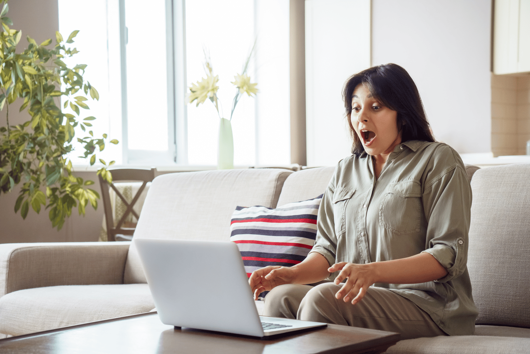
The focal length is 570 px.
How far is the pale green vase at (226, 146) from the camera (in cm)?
307.2
